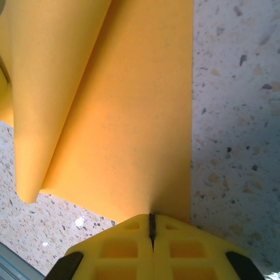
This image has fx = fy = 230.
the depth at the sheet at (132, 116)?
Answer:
approximately 8.2 cm
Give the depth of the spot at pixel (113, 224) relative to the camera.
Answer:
approximately 11.0 cm
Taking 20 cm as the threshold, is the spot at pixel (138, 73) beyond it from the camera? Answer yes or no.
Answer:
no
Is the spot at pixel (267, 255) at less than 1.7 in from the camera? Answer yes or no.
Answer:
no
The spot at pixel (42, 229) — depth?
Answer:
approximately 15.9 cm
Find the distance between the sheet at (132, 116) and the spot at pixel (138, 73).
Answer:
approximately 1.5 cm
